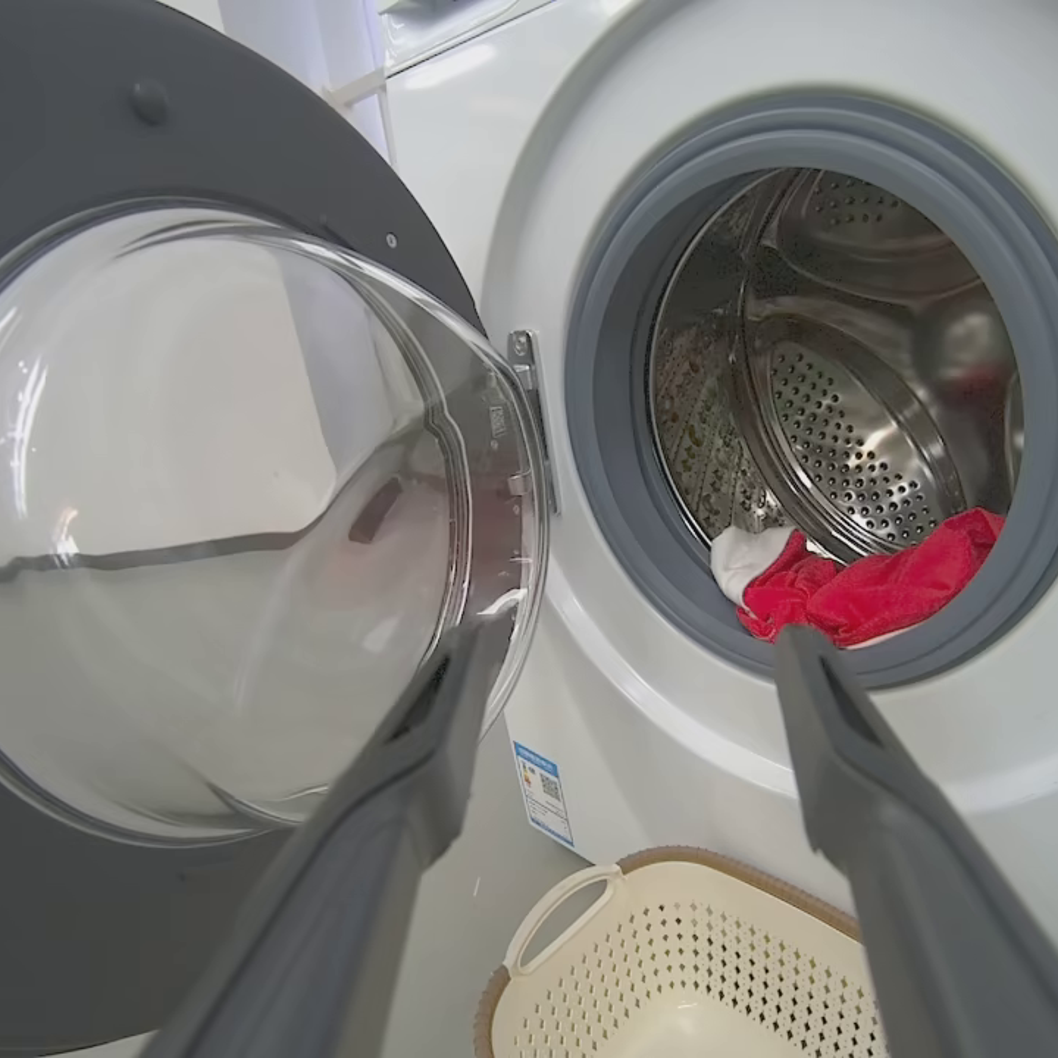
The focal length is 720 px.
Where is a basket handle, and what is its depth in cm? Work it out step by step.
Position in the image: (606, 872)
Edges: (507, 967), (610, 864)
Apparent span = √((610 - 507)² + (967 - 864)²) = 146 px
Physical span ≈ 10.5 cm
Distance from the camera = focal length × physical span / apparent span = 720 × 10.5 / 146 = 51.8 cm
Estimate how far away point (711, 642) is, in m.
0.53
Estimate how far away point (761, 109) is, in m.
0.36
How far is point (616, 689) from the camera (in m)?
0.59
